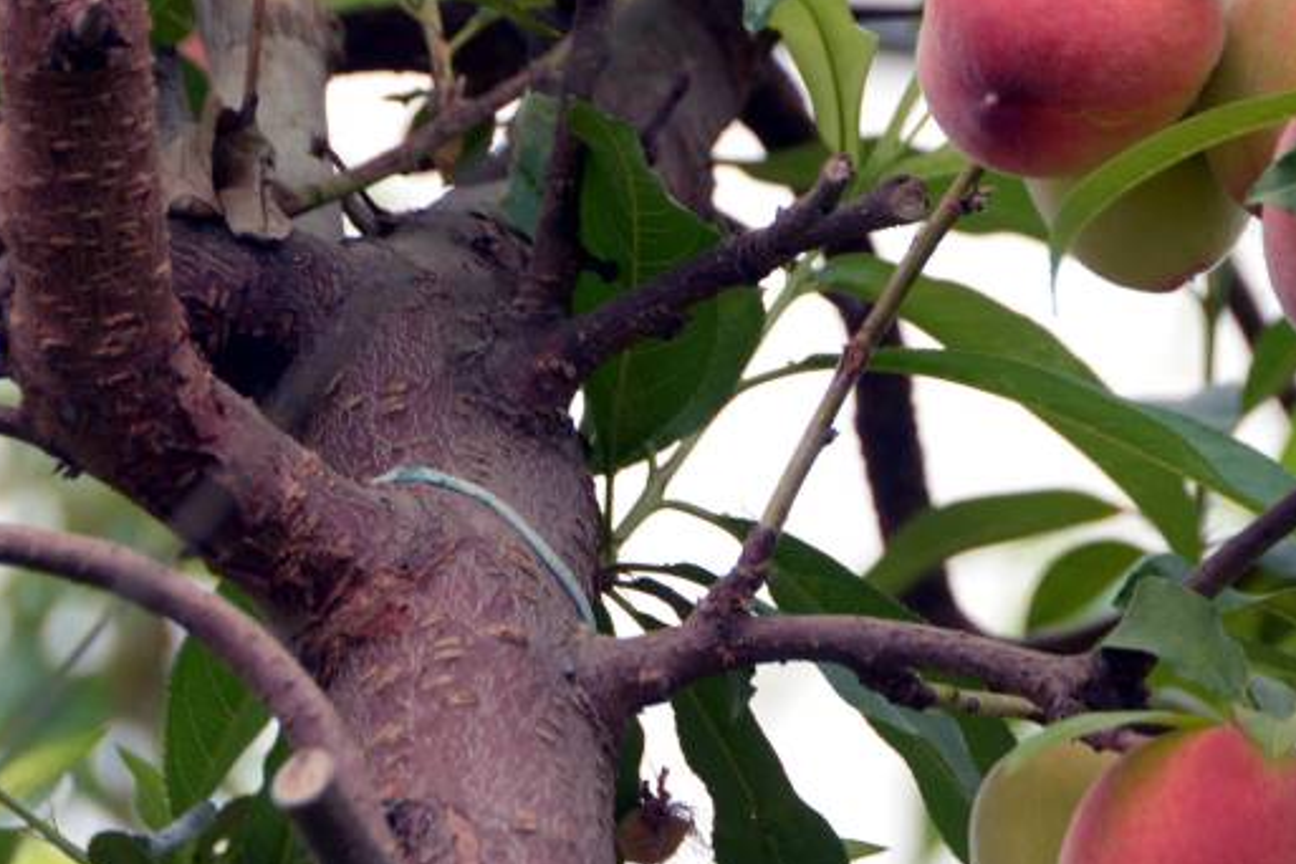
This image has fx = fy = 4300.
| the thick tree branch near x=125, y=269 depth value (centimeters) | 75.5 |
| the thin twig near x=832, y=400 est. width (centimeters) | 0.4 |
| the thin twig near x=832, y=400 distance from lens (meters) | 0.799 |
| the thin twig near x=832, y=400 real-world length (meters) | 0.096 |
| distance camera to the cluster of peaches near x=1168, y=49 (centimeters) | 82.2 |
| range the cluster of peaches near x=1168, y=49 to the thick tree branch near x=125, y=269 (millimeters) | 203 |
